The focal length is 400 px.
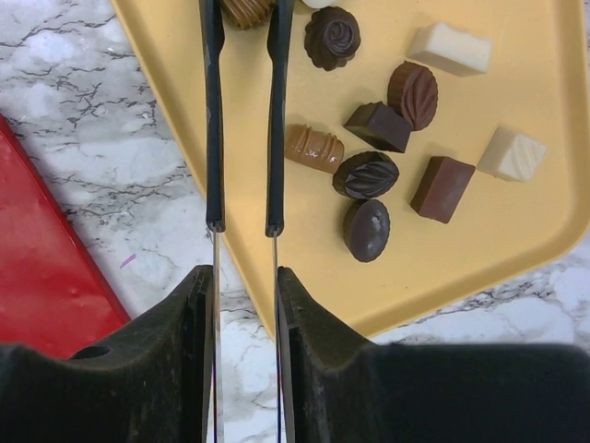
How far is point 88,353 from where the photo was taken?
0.216 ft

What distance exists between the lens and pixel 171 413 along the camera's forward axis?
0.072 meters

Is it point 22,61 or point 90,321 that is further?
point 90,321

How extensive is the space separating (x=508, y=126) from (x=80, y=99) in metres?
0.240

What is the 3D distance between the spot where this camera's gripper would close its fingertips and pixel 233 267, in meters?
0.097

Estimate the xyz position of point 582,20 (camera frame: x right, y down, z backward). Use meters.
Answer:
(0.150, -0.106, -0.223)

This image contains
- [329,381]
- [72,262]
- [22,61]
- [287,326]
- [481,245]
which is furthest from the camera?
[481,245]

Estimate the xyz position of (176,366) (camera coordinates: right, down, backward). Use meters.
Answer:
(-0.023, 0.028, -0.076)

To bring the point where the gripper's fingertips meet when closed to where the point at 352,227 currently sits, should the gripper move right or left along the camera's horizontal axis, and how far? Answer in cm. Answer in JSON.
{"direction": "right", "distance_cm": 5.0}

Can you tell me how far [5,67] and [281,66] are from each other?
139mm

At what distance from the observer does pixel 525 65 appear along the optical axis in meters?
0.236

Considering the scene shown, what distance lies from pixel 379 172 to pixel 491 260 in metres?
0.113

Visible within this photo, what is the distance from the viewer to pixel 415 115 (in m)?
0.217

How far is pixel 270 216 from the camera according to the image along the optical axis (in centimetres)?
14.2

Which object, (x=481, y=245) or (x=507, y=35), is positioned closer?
(x=507, y=35)

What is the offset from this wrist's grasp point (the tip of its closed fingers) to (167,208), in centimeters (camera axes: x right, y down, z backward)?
(-5.4, -2.7, -7.4)

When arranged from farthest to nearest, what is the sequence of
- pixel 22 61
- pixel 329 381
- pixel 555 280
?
pixel 555 280
pixel 22 61
pixel 329 381

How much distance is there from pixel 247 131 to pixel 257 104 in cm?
1.5

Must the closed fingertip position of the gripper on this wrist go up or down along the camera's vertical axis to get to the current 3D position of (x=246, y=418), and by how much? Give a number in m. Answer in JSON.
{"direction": "down", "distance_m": 0.122}

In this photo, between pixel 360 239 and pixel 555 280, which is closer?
pixel 360 239

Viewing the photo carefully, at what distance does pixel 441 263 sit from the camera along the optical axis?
0.883 feet

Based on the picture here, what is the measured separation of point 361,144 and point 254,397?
187 millimetres

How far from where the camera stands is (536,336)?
0.313 m

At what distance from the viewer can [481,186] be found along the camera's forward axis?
25.6 centimetres

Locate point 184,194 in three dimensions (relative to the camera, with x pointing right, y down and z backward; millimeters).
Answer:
(-62, -15, -222)

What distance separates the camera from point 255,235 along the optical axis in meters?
0.236

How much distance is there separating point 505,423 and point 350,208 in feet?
0.691
